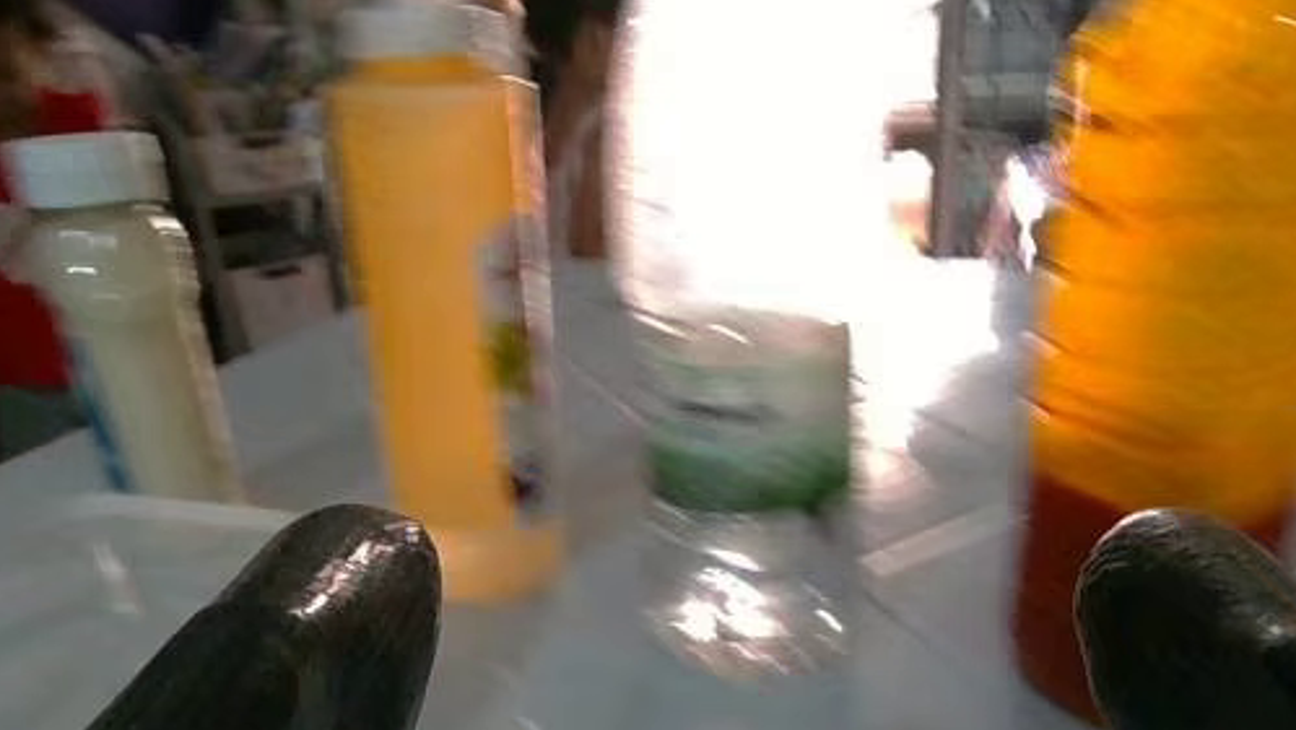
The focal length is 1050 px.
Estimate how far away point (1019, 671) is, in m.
0.272
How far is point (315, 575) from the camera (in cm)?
8.0
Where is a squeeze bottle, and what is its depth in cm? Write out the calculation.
Location: (429, 113)
Opposite edges: (355, 270), (543, 245)
Apparent span = sqrt((543 - 355)^2 + (270 - 245)^2) = 190 px
Real span: about 4.9 cm
Distance from the camera = focal length * real span / apparent span = 1050 * 4.9 / 190 = 27.1 cm
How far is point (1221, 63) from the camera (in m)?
0.182
